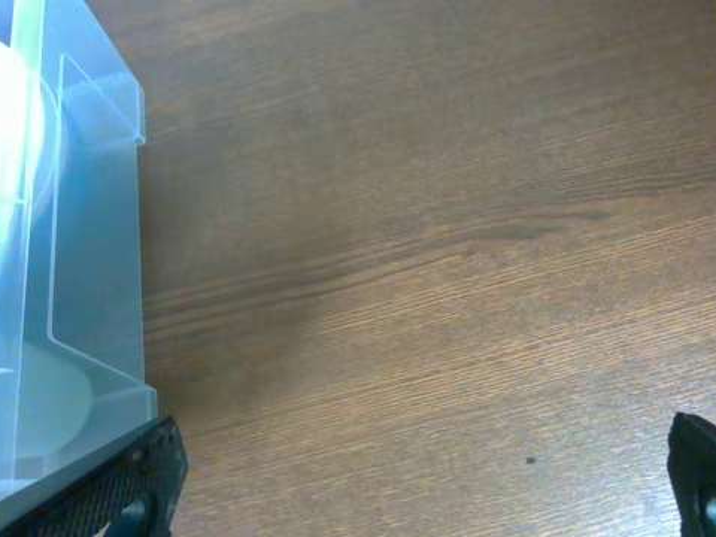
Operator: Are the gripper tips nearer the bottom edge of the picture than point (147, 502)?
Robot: no
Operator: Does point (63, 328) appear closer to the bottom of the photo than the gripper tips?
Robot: no
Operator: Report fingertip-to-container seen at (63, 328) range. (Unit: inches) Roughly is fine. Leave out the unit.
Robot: 9
